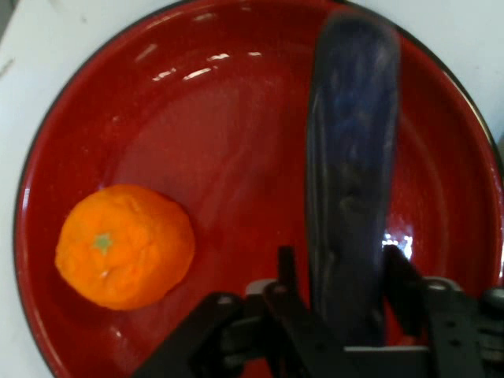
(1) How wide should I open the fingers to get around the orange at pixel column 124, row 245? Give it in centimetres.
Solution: ~6.9 centimeters
